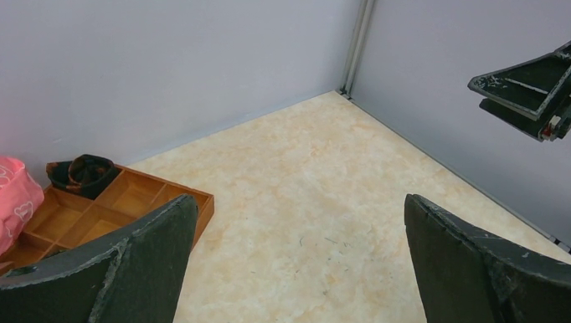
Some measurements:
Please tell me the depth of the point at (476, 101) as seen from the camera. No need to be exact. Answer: Depth: 32 in.
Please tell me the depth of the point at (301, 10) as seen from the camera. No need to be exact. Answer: Depth: 32 in.
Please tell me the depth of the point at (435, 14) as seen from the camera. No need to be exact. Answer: Depth: 32 in.
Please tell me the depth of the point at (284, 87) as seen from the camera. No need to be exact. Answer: Depth: 36 in.
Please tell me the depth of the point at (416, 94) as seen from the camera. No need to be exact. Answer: Depth: 36 in.
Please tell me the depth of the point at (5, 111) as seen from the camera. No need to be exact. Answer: Depth: 22 in.
